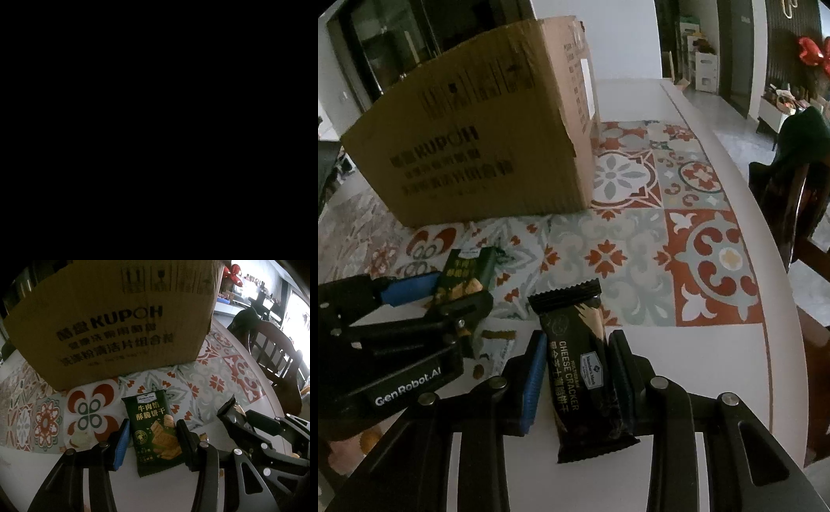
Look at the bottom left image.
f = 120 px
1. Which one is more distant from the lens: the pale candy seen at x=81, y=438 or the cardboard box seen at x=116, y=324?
The pale candy.
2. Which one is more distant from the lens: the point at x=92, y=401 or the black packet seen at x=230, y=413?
The point at x=92, y=401.
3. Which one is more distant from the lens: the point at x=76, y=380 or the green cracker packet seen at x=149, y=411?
The point at x=76, y=380.
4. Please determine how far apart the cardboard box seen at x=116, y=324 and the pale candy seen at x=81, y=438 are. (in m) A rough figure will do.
~0.13 m.
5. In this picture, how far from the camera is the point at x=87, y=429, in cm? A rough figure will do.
~13 cm.
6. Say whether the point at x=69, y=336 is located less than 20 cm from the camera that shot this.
Yes.
